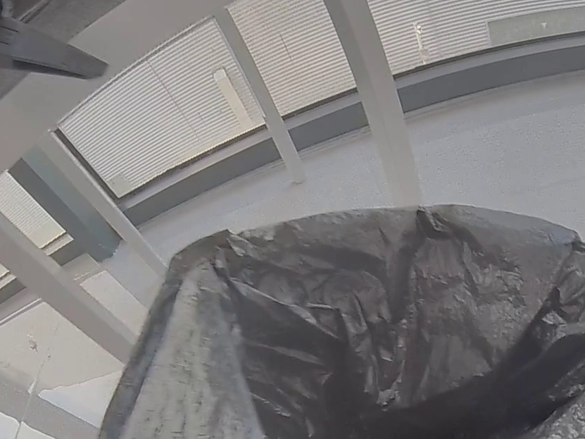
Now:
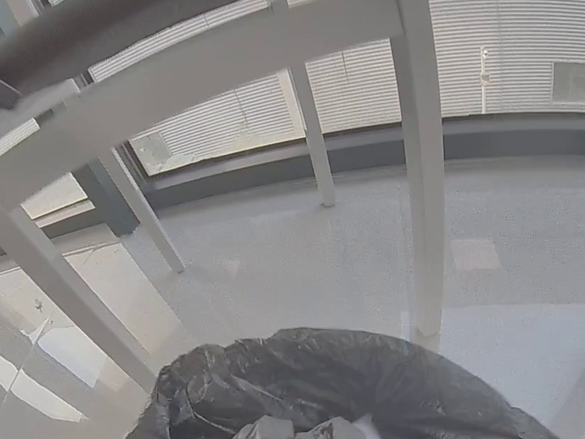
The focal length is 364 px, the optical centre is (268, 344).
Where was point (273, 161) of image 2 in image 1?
[237, 152]
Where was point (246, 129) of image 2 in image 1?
[203, 130]
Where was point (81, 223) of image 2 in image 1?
[63, 258]
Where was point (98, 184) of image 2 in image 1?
[73, 215]
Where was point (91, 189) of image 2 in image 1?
[67, 222]
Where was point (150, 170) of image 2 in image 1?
[119, 193]
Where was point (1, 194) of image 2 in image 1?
out of view
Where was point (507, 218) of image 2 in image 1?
[476, 149]
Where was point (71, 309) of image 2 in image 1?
[56, 299]
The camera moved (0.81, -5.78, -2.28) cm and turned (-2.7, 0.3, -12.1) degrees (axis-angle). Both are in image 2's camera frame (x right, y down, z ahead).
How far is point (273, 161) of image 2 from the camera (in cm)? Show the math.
Same point in image 1: (237, 152)
Lens distortion: too large to triangulate
Estimated depth ≈ 75.3 cm
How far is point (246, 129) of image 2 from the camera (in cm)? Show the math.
Same point in image 1: (203, 130)
Lens distortion: too large to triangulate
Estimated depth ≈ 77.3 cm
